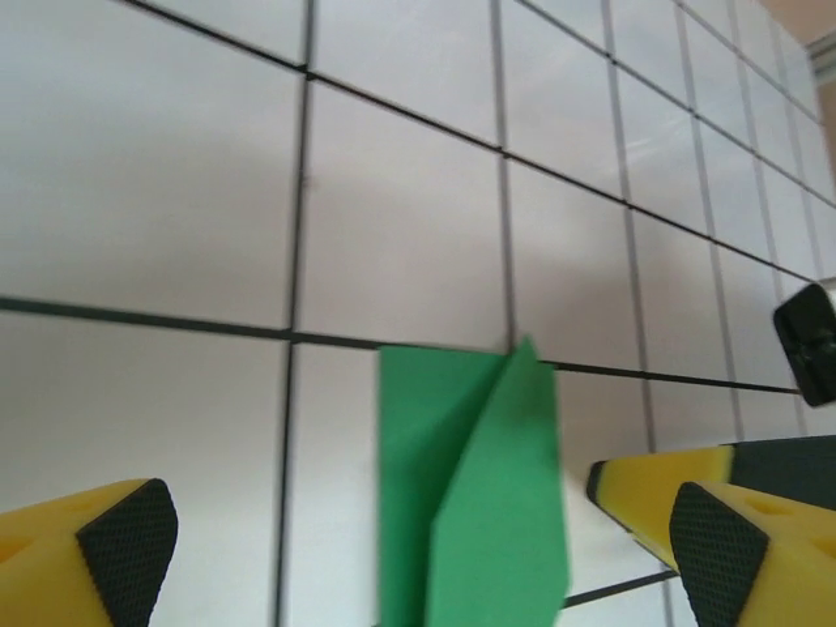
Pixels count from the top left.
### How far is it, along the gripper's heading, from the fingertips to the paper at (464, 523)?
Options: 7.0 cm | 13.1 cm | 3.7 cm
7.0 cm

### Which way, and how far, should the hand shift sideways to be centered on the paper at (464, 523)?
Right by 1.6 cm.

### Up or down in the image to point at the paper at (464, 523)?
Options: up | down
down

